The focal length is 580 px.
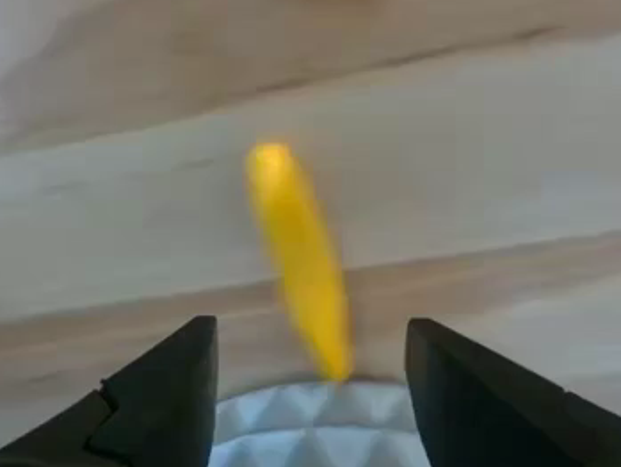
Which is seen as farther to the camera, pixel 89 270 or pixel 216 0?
pixel 89 270

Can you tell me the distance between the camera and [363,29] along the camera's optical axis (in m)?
0.104

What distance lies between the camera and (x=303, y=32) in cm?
10.5

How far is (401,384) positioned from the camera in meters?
0.155

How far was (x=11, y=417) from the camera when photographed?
174 mm

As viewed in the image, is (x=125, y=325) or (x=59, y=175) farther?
(x=125, y=325)

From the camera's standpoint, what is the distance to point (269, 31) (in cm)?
10.4

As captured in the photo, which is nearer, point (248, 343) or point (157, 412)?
point (157, 412)

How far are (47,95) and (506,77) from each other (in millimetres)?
88

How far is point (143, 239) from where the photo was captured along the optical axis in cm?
13.1

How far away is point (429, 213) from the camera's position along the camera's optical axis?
12.8 cm

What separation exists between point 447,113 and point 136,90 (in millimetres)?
61

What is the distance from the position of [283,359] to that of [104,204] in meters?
0.063

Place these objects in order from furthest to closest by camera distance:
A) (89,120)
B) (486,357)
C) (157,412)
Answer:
(89,120), (486,357), (157,412)

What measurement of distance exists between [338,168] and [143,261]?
0.052m

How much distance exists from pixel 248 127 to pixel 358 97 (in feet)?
0.073

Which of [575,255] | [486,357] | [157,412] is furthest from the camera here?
[575,255]

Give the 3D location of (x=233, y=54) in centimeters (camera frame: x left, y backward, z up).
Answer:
(1.4, -10.7, 3.3)

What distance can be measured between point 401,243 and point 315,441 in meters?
0.050

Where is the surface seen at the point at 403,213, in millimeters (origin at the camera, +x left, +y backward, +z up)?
(-20, -128, 4)

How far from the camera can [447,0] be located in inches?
4.01

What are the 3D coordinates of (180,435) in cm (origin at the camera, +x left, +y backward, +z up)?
(1.7, -7.4, -2.7)

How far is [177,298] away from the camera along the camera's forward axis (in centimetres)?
14.2
